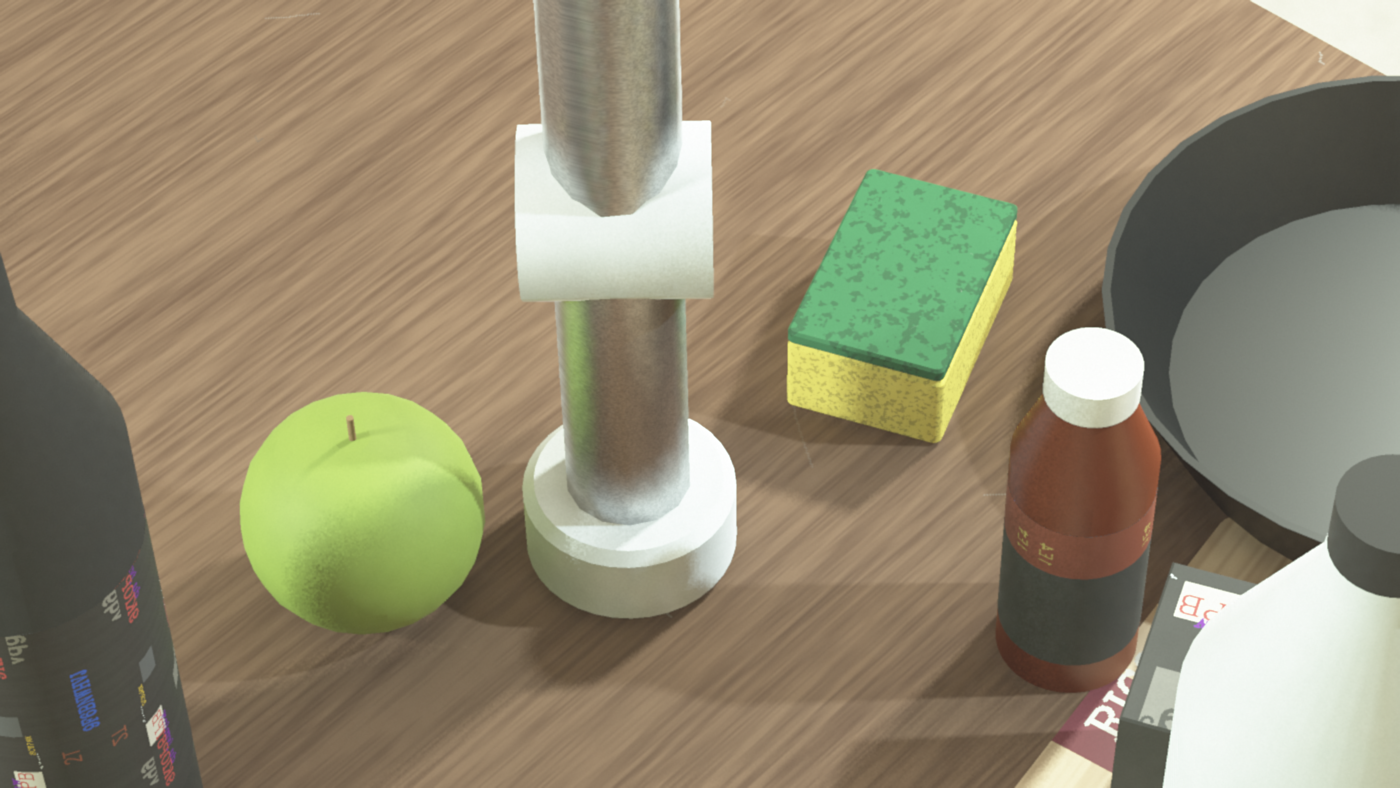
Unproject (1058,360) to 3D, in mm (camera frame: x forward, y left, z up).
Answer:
(1045, -110, 10)

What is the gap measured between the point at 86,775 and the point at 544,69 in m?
0.25

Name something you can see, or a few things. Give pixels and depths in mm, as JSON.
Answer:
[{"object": "bottle", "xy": [1078, 518], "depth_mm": 1062}]

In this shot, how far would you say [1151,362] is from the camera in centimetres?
120.4

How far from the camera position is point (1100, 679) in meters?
1.13

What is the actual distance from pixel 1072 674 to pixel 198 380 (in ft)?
1.11

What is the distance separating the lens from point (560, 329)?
108.3 cm

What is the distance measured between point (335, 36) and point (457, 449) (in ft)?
0.94

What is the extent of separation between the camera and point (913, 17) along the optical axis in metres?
1.36

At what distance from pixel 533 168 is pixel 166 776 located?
0.22 metres

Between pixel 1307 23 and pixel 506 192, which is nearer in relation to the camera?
pixel 506 192

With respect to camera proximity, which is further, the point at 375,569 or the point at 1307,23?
the point at 1307,23

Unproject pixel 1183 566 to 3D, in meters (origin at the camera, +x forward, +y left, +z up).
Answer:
(1.053, -0.150, -0.054)

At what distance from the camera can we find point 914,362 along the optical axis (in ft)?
3.86

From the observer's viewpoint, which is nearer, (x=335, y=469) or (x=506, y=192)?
(x=335, y=469)

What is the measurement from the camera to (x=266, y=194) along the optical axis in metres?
1.29

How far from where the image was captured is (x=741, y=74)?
1.33 m

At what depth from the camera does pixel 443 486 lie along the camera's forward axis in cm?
111.1
